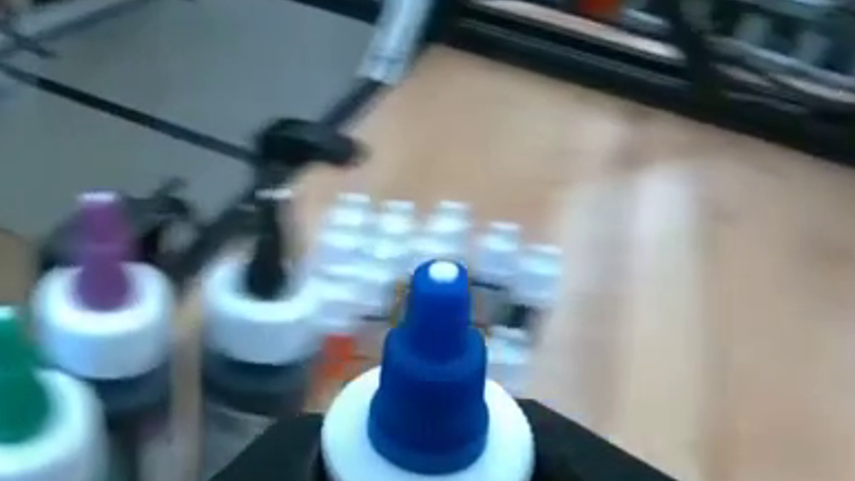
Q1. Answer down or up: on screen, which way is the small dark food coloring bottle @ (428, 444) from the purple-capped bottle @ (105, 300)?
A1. down

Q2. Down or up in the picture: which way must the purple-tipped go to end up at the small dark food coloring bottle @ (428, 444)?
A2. down

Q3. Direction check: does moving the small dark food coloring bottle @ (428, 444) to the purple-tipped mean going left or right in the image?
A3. left

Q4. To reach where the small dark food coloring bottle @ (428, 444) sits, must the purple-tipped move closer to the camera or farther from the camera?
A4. closer

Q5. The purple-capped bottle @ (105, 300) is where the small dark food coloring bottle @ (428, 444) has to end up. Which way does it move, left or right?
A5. left

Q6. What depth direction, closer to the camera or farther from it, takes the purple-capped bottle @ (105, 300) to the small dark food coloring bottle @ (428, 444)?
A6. closer

